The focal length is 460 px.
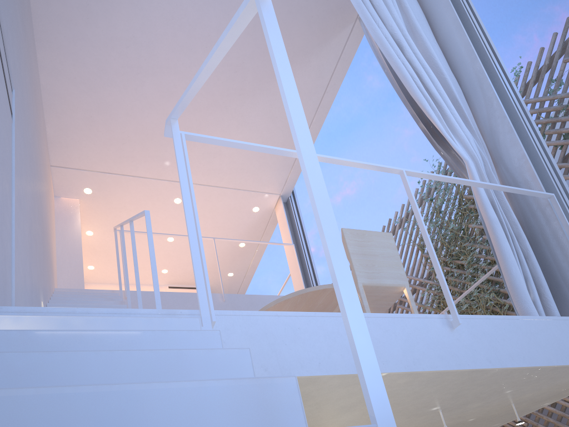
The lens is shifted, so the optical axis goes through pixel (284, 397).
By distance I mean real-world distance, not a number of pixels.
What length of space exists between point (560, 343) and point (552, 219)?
0.58 metres

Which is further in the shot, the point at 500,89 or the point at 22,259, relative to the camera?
the point at 500,89

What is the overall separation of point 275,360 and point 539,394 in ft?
3.61

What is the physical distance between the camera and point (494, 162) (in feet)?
6.10

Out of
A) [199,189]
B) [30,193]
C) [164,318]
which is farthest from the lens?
[199,189]

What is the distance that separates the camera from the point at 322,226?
0.41 metres

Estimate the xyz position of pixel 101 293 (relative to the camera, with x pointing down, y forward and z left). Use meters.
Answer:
(-0.63, 2.80, 1.12)

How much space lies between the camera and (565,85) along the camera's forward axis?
3400mm

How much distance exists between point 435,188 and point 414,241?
0.53 meters

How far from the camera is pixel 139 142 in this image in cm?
316

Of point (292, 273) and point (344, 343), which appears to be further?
point (292, 273)

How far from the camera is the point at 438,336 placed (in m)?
1.19

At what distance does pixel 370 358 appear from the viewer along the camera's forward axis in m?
0.37

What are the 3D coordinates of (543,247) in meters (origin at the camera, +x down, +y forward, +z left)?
(-0.55, 1.69, -0.95)

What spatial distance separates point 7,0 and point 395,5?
1.65m

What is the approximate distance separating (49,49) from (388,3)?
1.84m

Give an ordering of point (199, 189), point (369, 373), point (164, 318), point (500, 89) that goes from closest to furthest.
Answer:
point (369, 373) → point (164, 318) → point (500, 89) → point (199, 189)

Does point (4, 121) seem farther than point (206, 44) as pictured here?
No

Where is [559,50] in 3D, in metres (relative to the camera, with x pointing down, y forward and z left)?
(-2.61, 3.44, -2.07)

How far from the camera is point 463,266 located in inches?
167

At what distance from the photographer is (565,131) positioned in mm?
3346

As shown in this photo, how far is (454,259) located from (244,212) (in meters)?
1.97

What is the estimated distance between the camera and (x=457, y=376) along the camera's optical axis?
1.22 m
